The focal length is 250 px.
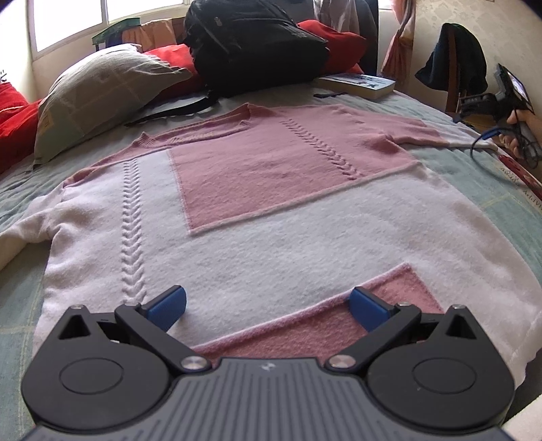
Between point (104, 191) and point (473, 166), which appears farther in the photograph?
point (473, 166)

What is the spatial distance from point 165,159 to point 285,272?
23.1 cm

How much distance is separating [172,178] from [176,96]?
1.461ft

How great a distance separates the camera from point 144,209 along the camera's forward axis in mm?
228

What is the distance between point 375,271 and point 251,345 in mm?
99

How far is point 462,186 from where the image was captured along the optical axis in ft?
0.86

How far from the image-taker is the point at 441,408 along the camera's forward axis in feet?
0.11

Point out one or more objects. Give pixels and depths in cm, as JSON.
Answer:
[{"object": "pink-and-white sweater", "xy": [257, 189], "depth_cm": 24.2}, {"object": "bed", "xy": [474, 189], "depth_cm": 26.2}]

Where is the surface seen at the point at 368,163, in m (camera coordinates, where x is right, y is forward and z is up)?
(0.117, 0.274, 0.077)

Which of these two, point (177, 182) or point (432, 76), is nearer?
point (177, 182)

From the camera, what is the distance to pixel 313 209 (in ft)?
0.72

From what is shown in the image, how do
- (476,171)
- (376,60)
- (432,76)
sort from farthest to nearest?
(376,60) → (432,76) → (476,171)

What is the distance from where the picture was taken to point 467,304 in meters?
0.14

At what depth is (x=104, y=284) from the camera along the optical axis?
6.47 inches

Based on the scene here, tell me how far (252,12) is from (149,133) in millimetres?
438

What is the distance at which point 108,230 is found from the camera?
0.21 meters

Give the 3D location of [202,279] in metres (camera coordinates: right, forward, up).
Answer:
(-0.045, 0.168, -0.035)

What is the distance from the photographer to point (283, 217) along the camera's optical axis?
21.2 cm
